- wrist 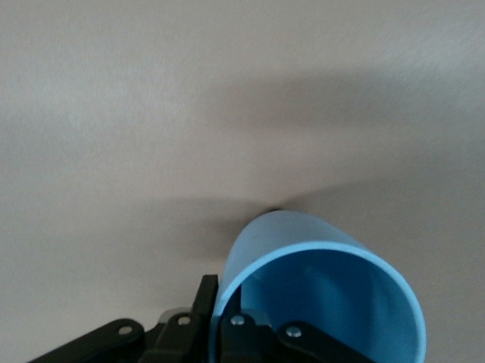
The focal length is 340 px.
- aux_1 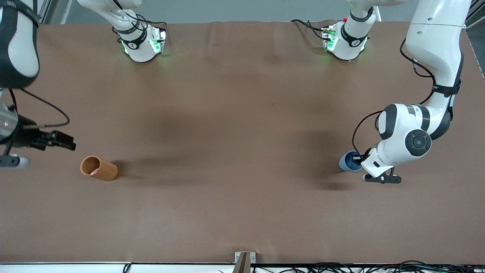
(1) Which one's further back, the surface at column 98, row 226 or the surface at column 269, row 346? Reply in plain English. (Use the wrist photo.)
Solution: Looking at the surface at column 98, row 226 and the surface at column 269, row 346, the one further back is the surface at column 98, row 226.
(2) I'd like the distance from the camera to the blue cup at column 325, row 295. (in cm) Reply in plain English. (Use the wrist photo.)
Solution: The blue cup at column 325, row 295 is at a depth of 20.0 cm.
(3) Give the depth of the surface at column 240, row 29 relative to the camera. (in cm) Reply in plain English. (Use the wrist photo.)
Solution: The picture puts the surface at column 240, row 29 at a depth of 19.0 cm.
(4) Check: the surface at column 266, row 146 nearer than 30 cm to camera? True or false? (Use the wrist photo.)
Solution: true
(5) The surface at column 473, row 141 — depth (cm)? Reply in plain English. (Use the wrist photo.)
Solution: From where the picture was taken, the surface at column 473, row 141 is about 20.6 cm away.
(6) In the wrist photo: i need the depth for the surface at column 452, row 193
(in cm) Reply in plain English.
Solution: From the lens, the surface at column 452, row 193 is about 21.4 cm away.
